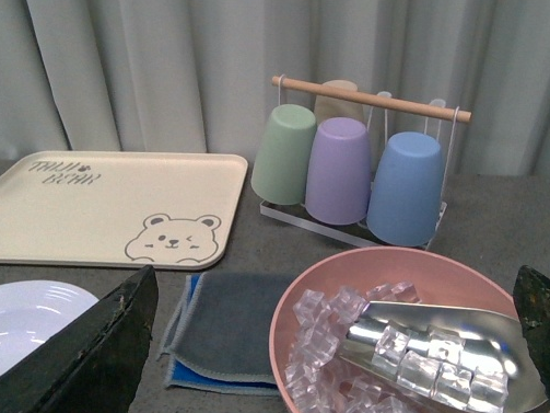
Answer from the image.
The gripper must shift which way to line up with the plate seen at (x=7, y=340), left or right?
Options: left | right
left
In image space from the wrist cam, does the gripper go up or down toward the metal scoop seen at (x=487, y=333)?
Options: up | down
down
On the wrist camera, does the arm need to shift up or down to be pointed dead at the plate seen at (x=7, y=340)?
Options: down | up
down
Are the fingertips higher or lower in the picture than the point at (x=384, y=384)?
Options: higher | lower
higher
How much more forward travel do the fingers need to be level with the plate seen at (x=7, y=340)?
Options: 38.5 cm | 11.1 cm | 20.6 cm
20.6 cm
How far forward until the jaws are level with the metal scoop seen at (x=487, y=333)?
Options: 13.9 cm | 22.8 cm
13.9 cm
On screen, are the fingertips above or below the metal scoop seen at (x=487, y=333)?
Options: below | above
above
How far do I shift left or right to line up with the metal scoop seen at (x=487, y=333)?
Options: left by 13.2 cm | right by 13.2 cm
right by 13.2 cm
